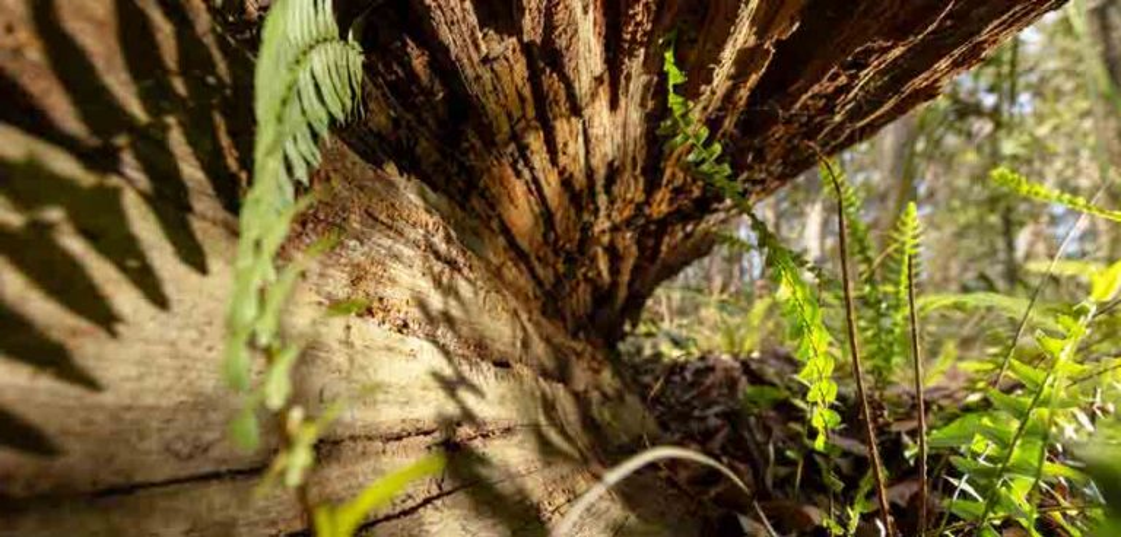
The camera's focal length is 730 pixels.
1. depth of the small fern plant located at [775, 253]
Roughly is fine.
around 67 centimetres
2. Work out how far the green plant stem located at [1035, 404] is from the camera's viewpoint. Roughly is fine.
around 60 centimetres
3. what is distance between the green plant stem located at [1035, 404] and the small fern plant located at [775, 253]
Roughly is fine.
around 24 centimetres
